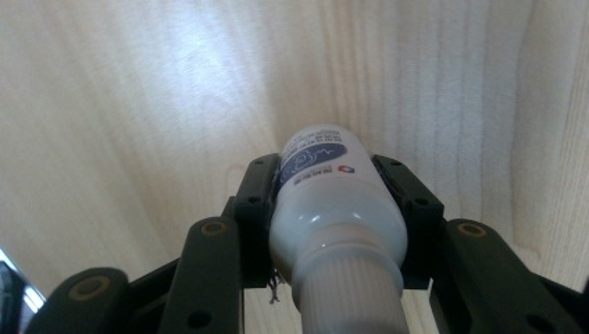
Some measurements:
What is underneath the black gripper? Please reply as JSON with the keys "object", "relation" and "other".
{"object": "wood-grain surface", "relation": "under", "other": "black gripper"}

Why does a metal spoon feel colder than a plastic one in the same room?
Metal conducts heat away from your hand faster than plastic does.

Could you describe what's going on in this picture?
A black two-jawed gripper is positioned around a white plastic bottle with a ribbed cap and a blue design on its label. Below it is a pale surface with a wood-grain pattern, with a bright reflection toward the upper left.

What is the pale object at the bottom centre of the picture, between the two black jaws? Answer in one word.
Bottle

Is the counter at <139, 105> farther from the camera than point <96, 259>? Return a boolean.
False

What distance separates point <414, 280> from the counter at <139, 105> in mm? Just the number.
110

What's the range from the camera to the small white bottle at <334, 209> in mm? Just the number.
67

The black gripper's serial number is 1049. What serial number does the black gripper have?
The black gripper's serial number is 1049.

